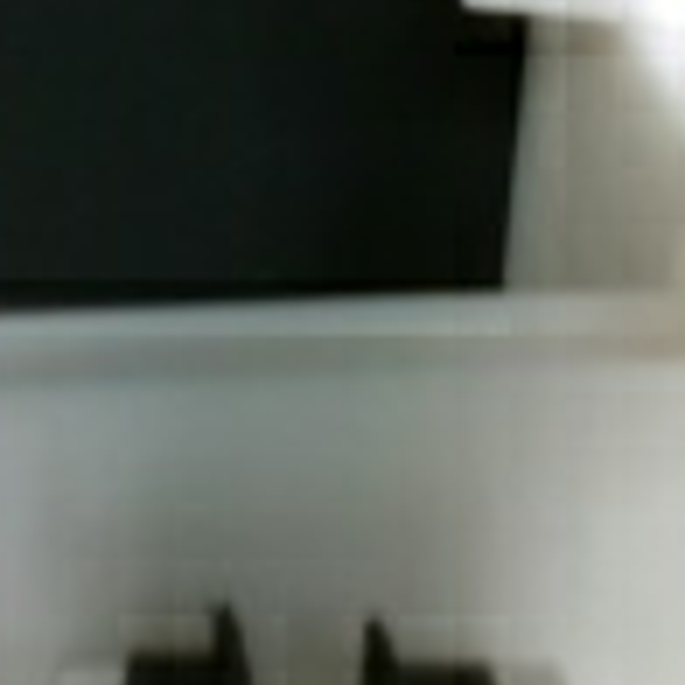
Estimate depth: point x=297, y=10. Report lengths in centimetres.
13 centimetres.

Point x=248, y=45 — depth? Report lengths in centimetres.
13 centimetres.

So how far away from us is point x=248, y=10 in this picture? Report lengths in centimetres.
13 centimetres.

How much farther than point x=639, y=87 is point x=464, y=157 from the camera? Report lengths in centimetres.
3 centimetres.

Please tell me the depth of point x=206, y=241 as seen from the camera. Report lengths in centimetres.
14 centimetres.

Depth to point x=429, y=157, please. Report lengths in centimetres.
14 centimetres.

